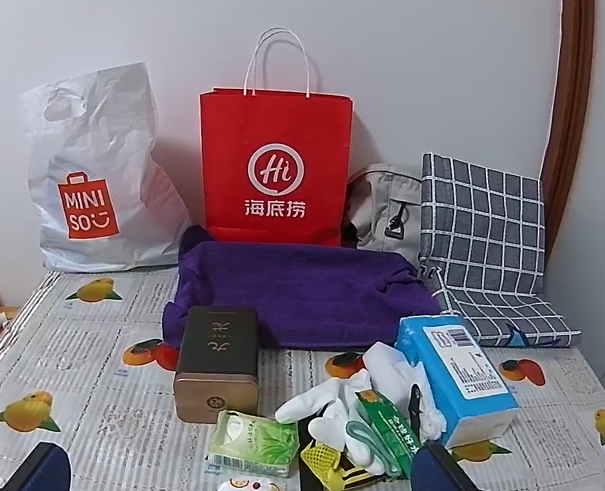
Is it the case that the blue tissue pack seen at (458,374) is closer to the camera than the red paper bag seen at (275,168)? Reply YES or NO. YES
How far does the camera sit from the white Miniso bag seen at (96,182)? Round it. Answer in a sentence. The white Miniso bag seen at (96,182) lies at roughly 51 centimetres from the camera.
Tell me the distance from the viewpoint to the checked blue cushion seen at (488,241). Round it. Answer in a sentence. The photo places the checked blue cushion seen at (488,241) at a depth of 65 centimetres.
How far is the green tissue packet seen at (252,444) from me, looking through this camera? Round it. Answer in a sentence. The camera sees the green tissue packet seen at (252,444) at a depth of 33 centimetres.
If you measured from the camera, would the dark tin box seen at (219,364) or the purple towel seen at (302,294) be closer? Answer in a sentence. Of the dark tin box seen at (219,364) and the purple towel seen at (302,294), nearest the camera position is the dark tin box.
Can you tell me whether the surface at (339,407) or the surface at (269,219) is closer to the camera? Answer in a sentence. Looking at the surface at (339,407) and the surface at (269,219), the camera sits closer to the surface at (339,407).
The blue tissue pack seen at (458,374) from the white Miniso bag seen at (96,182), distance? Round it. Answer in a sentence. The straight-line distance between the blue tissue pack seen at (458,374) and the white Miniso bag seen at (96,182) is 51 centimetres.
